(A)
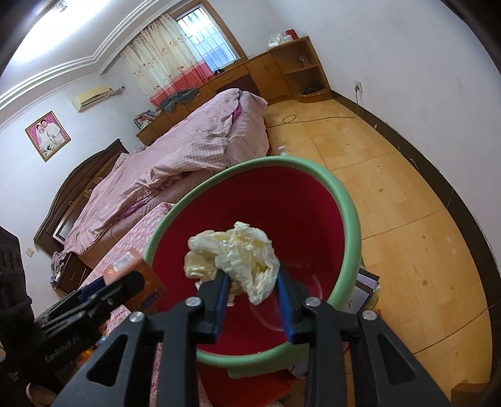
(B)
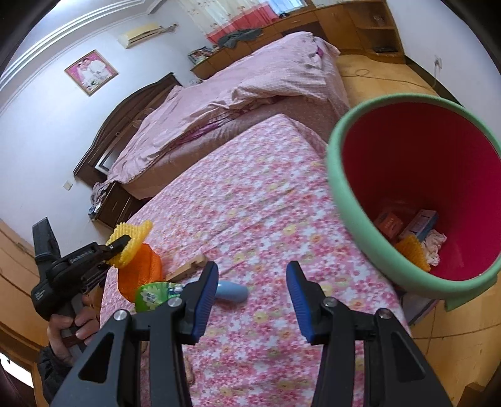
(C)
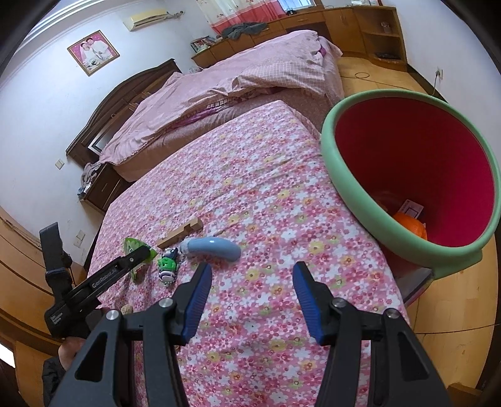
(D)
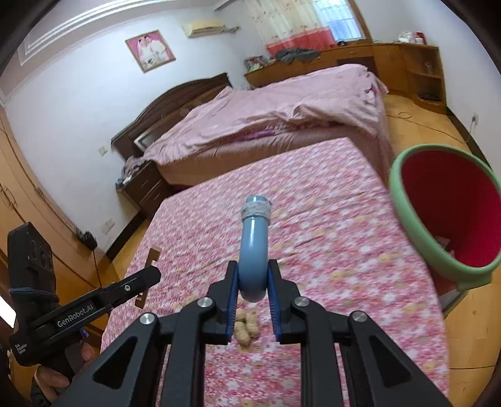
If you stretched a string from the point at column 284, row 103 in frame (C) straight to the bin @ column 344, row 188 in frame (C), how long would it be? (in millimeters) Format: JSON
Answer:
{"result_mm": 273}
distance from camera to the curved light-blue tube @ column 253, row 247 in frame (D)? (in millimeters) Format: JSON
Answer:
{"result_mm": 111}
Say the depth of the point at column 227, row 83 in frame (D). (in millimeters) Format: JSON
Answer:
{"result_mm": 2530}
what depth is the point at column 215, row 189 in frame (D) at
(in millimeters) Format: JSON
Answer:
{"result_mm": 469}
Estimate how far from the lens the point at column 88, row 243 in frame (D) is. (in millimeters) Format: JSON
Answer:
{"result_mm": 1215}
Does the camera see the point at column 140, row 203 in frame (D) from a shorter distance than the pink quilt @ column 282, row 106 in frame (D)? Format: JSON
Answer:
{"result": false}
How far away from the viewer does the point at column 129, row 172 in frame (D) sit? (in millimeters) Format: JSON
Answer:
{"result_mm": 1610}
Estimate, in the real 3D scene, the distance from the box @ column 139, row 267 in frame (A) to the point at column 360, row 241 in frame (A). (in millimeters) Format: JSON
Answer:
{"result_mm": 184}
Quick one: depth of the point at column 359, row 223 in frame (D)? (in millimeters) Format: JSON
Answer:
{"result_mm": 225}
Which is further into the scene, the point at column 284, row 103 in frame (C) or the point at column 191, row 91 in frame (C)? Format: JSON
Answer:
{"result": "point at column 191, row 91 in frame (C)"}
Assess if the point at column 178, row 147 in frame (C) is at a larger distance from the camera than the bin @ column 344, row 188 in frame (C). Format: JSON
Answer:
{"result": true}
